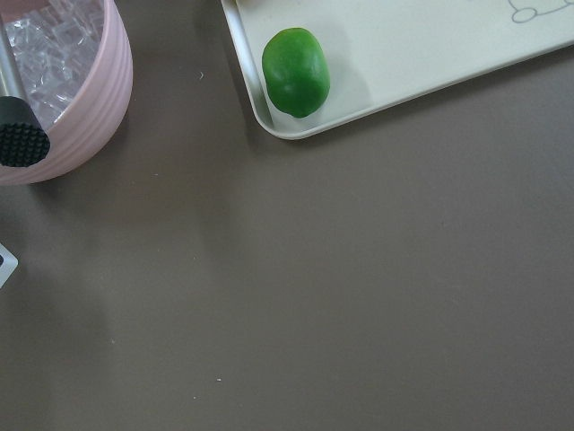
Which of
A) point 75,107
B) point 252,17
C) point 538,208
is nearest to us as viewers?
point 75,107

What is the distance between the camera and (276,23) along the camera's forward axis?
0.370 m

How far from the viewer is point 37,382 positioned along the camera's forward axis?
327 mm

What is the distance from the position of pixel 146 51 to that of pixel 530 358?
40.0 centimetres

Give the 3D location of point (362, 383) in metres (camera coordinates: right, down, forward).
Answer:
(0.051, 0.113, 0.284)

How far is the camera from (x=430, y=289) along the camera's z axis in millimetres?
291

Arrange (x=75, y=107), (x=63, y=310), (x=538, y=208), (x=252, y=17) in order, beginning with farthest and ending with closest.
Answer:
1. (x=252, y=17)
2. (x=63, y=310)
3. (x=538, y=208)
4. (x=75, y=107)

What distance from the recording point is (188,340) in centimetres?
31.4

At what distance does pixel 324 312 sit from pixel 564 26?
0.941 ft

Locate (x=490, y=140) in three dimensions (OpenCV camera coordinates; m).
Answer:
(0.151, -0.058, 0.310)

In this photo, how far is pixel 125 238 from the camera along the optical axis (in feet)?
1.134

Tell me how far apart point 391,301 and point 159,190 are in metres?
0.207

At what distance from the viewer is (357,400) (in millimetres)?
282

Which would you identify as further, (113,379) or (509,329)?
(113,379)

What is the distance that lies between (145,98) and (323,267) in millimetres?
223

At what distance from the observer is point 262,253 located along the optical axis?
0.321 m

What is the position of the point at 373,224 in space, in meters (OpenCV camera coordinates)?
(0.064, 0.005, 0.310)

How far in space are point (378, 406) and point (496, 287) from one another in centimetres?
11.3

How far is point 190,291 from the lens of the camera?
324 mm

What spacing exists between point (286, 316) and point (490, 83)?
23.6cm

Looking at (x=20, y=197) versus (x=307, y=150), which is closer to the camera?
(x=307, y=150)

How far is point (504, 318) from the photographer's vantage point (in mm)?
278

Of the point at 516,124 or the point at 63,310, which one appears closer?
the point at 516,124
